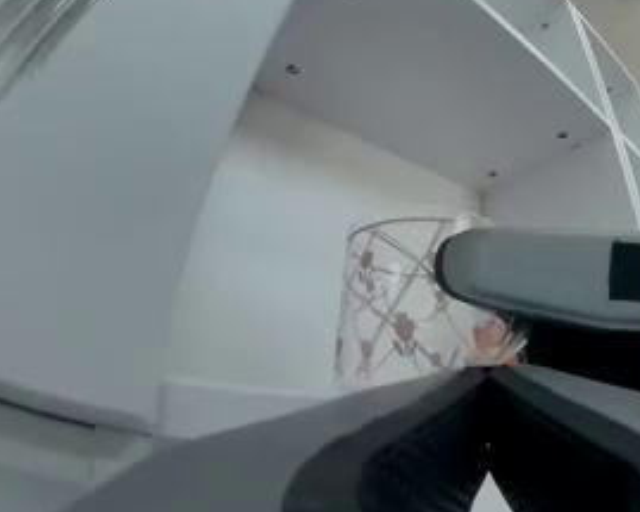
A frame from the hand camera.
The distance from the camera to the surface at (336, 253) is 412mm.
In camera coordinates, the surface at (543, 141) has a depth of 384mm.
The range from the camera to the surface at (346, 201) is 432mm.
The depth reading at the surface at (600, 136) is 340mm.
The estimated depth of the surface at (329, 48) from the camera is 335mm.
